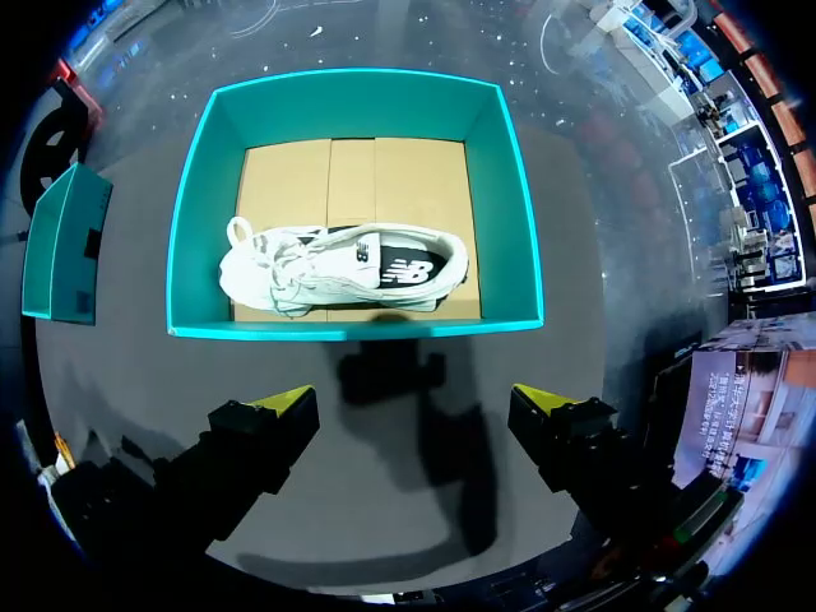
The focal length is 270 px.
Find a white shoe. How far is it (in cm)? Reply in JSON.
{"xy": [333, 270], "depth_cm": 24.7}
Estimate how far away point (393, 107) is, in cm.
29.8
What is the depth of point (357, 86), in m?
0.25
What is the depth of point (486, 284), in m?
0.35
